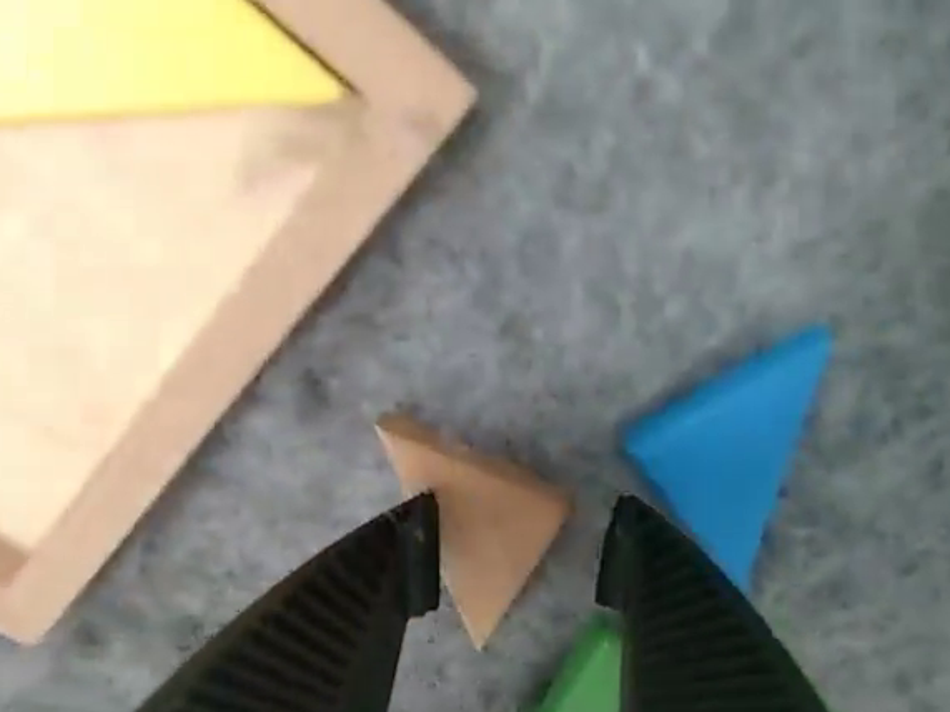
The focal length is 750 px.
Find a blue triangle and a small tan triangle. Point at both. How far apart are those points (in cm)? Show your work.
Blue triangle: pixel (717, 448), depth: about 11.8 cm
Small tan triangle: pixel (503, 516), depth: about 12.5 cm
Offset in the image plane: about 3.5 cm
Depth offset = 12.5 - 11.8 = 0.7 cm
Distance = sqrt(offset in the image plane^2 + depth offset^2) = sqrt(3.5^2 + 0.7^2) = 3.6 cm
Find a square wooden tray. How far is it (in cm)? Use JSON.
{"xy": [97, 361], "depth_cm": 11.6}
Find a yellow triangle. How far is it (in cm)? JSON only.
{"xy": [25, 59], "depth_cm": 9.3}
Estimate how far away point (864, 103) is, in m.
0.104
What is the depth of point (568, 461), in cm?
12.8
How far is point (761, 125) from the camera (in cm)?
10.5
